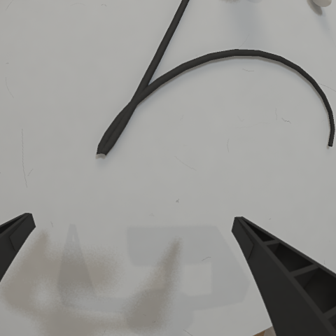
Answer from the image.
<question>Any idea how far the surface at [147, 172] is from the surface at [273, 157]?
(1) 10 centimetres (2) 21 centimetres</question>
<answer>(1)</answer>
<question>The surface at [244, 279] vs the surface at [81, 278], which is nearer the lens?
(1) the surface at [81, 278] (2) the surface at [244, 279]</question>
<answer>(1)</answer>
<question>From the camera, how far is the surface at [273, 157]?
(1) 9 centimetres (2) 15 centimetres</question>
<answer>(2)</answer>
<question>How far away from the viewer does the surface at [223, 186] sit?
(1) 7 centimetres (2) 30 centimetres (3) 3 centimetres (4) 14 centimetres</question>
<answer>(4)</answer>
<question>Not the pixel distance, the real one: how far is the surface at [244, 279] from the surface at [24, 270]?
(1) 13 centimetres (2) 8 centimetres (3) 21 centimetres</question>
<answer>(3)</answer>
